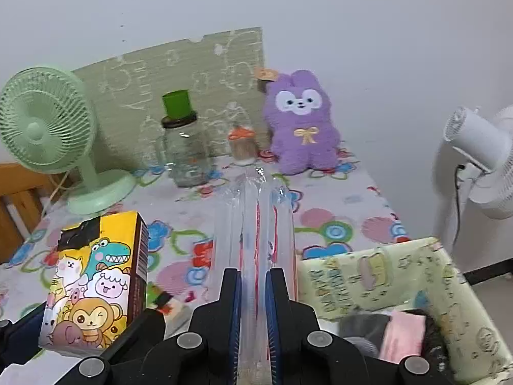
1. What does the purple plush at (305, 141) measure across? Round it.
12 cm
2. what is distance between the white fan at (509, 150) and the purple plush at (305, 141)
Round it.
48 cm
3. Report the depth value at the white fan at (509, 150). Round it.
53 cm
